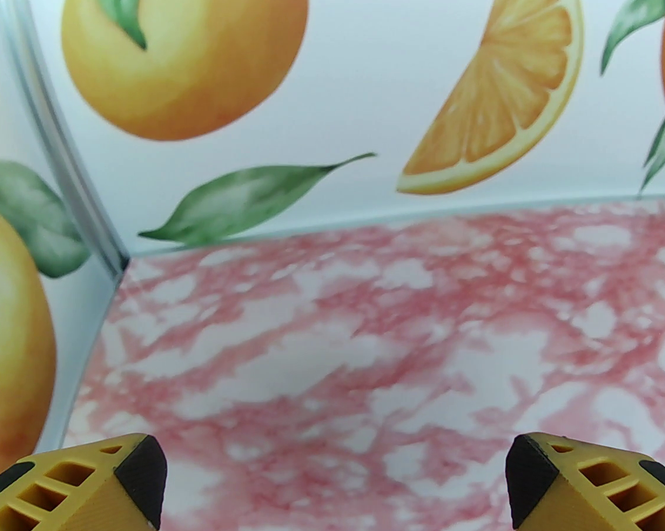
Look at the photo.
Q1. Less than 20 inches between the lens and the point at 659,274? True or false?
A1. true

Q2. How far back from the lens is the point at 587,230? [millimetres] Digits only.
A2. 381

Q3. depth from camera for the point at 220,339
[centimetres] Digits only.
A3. 35.1

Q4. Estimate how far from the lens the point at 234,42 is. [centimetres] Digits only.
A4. 33.4

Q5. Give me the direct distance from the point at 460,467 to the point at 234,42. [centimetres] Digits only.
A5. 41.1

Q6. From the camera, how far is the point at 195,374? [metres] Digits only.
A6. 0.324

